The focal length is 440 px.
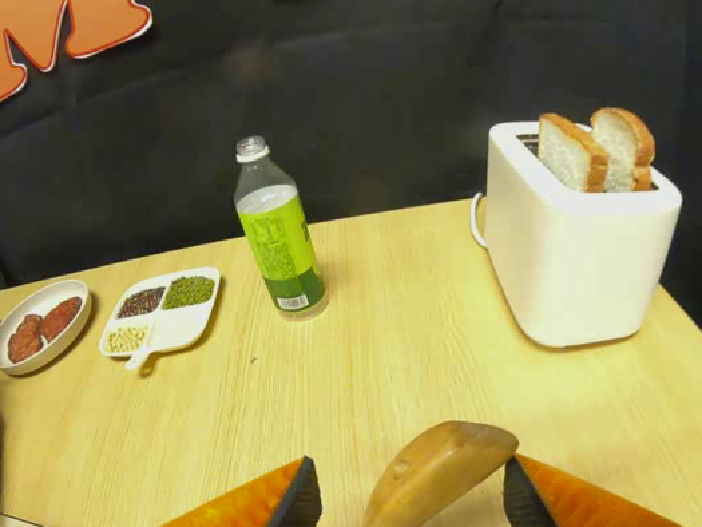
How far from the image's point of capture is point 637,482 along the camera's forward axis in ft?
0.706

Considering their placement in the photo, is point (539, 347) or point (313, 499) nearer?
point (313, 499)

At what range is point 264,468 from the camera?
302mm

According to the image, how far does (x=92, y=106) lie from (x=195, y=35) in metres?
0.206

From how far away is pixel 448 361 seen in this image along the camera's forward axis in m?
0.366

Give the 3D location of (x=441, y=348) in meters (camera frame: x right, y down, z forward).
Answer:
(0.083, 0.089, 0.382)

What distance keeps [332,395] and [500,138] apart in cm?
32.1

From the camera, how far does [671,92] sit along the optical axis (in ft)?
1.667

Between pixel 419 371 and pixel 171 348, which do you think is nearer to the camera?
pixel 419 371

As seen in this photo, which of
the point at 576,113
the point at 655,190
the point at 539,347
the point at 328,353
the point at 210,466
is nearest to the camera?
the point at 655,190

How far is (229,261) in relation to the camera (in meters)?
0.595

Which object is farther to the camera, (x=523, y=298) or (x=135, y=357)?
(x=135, y=357)

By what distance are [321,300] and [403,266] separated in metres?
0.113

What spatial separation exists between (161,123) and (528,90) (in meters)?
0.548

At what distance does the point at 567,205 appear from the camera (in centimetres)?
26.4

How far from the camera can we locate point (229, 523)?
0.310ft

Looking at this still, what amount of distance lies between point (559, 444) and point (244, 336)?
1.100ft

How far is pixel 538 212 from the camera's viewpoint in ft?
0.947

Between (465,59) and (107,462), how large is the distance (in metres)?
0.698

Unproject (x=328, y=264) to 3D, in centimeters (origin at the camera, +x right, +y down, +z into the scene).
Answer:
(-2.9, 0.1, 54.2)

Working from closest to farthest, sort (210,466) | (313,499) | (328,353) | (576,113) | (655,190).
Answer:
(313,499) → (655,190) → (210,466) → (328,353) → (576,113)

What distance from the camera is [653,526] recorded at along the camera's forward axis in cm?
6.9

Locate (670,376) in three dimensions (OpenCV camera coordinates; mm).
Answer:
(276, 111, 284)
